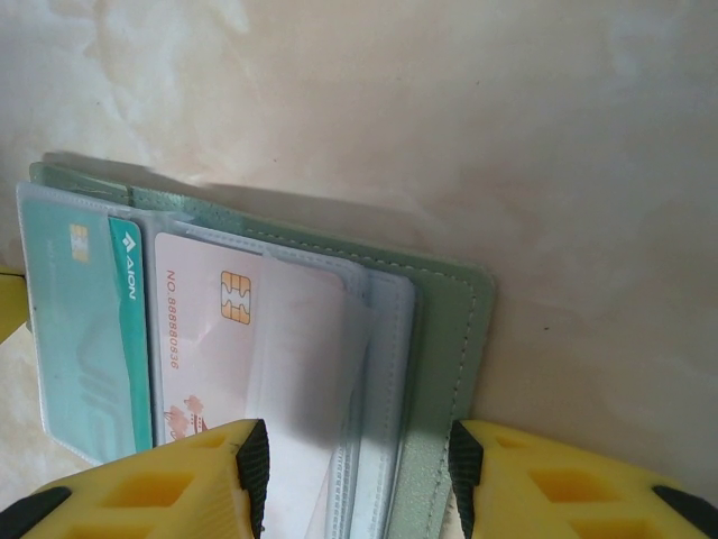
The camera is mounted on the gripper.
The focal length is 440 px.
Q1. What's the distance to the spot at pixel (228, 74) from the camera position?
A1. 105 mm.

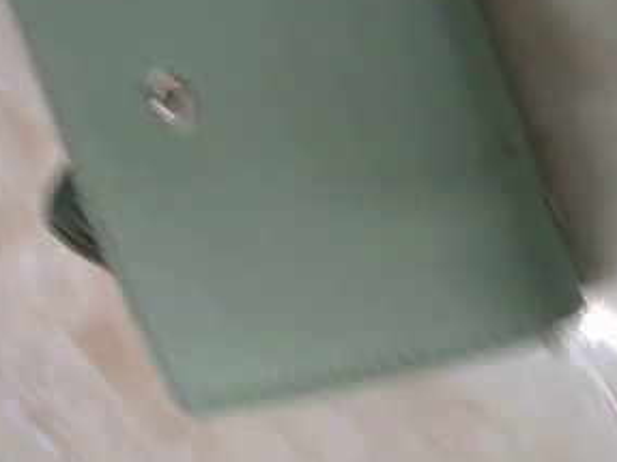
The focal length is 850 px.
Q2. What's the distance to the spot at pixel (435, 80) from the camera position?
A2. 117 mm.

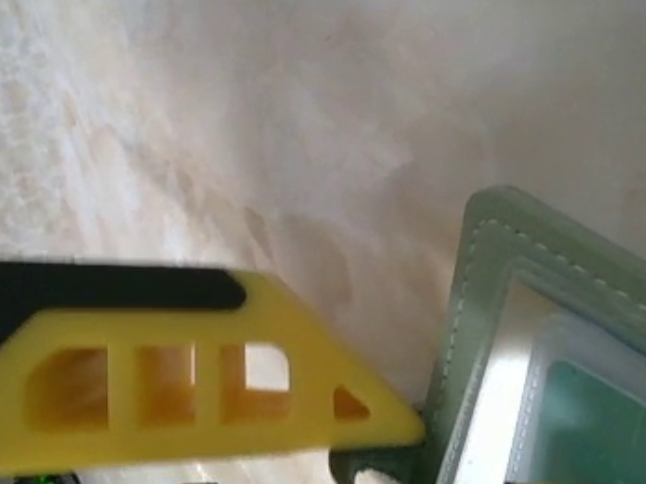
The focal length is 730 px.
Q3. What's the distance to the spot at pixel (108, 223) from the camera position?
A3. 256 mm.

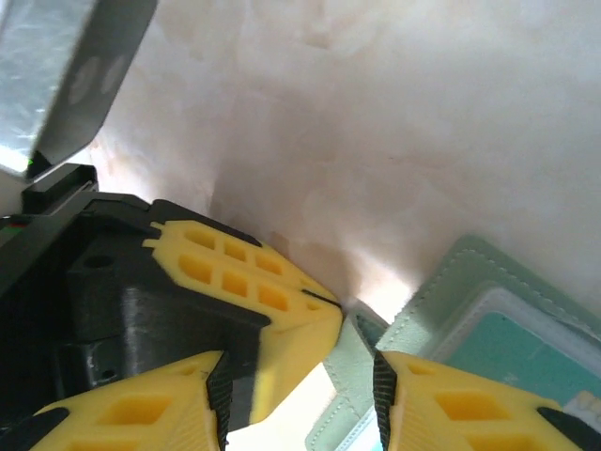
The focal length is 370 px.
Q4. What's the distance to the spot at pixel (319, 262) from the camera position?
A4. 129 mm.

